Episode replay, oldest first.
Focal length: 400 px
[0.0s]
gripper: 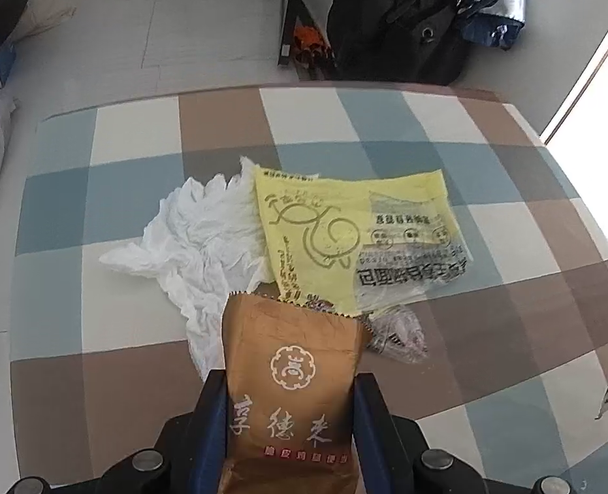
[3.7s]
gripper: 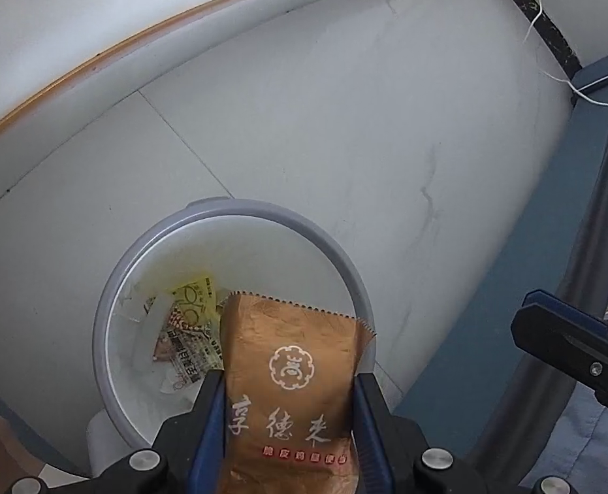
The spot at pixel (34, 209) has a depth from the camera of 413 millimeters.
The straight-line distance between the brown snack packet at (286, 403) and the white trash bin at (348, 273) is 200 millimeters.
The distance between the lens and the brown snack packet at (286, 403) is 106 millimeters.
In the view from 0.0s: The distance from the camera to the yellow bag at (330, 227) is 231 millimeters.
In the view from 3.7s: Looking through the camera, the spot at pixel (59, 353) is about 395 millimeters away.
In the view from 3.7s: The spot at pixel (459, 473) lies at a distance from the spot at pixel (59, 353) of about 461 millimeters.
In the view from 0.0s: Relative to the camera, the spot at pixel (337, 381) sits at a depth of 112 millimeters.
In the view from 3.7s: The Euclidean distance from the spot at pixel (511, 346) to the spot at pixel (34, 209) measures 612 millimeters.
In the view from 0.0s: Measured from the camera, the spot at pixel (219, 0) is 1366 millimeters away.
